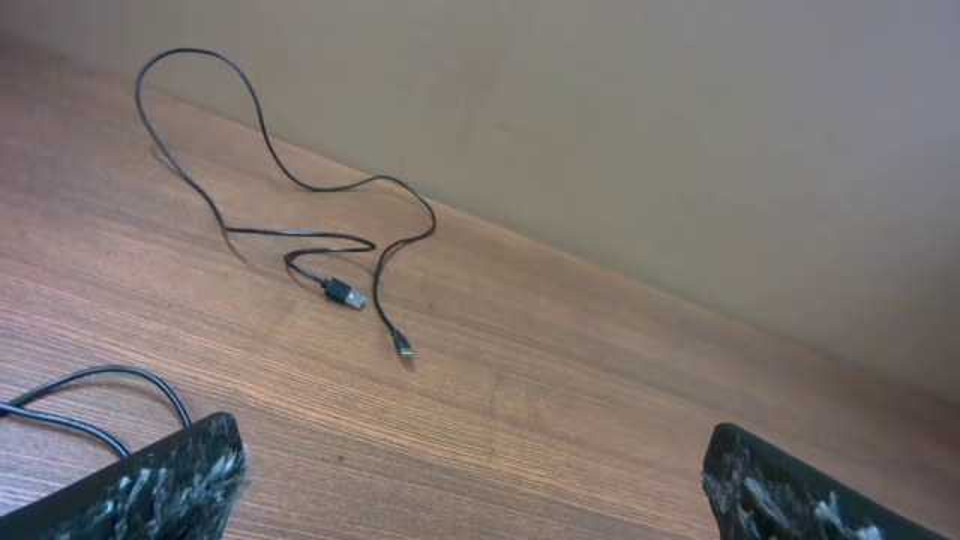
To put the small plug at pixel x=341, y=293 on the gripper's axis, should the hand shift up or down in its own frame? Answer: Down
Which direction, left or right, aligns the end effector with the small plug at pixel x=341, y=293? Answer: Left
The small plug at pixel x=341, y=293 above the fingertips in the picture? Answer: Yes
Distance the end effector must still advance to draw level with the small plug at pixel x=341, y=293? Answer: 26.7 centimeters
